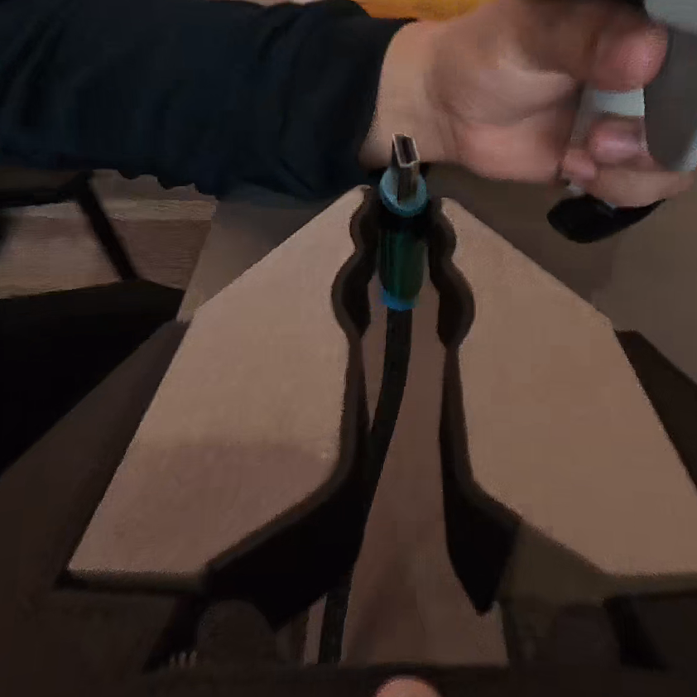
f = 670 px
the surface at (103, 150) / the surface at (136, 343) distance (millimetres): 158
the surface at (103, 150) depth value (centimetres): 36.8
